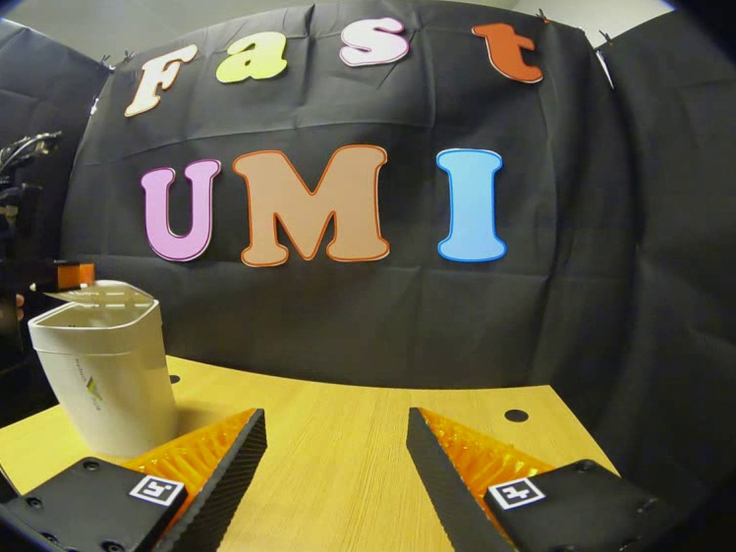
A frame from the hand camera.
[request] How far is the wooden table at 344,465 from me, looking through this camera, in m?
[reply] The camera is 0.45 m from the wooden table at 344,465.
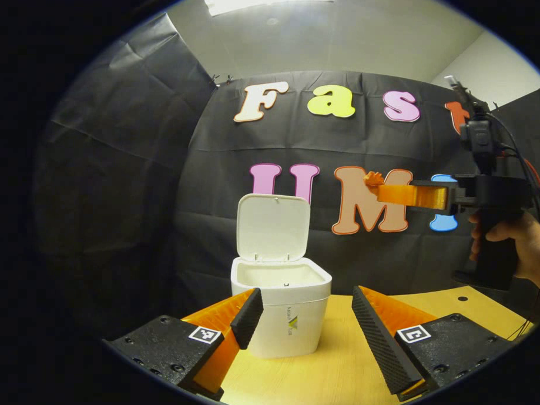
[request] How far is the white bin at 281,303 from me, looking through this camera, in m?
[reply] The camera is 0.29 m from the white bin at 281,303.
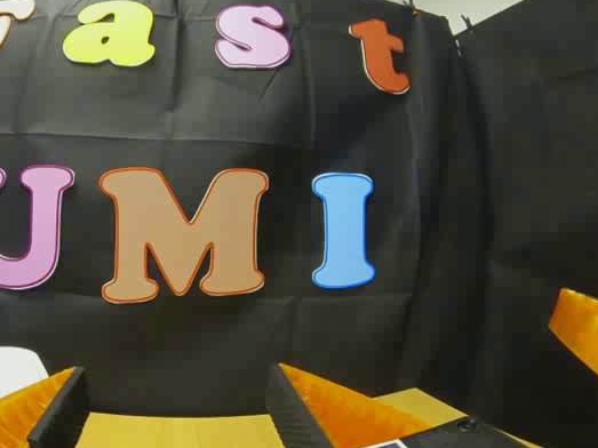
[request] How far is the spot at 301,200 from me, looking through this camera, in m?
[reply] The camera is 0.75 m from the spot at 301,200.
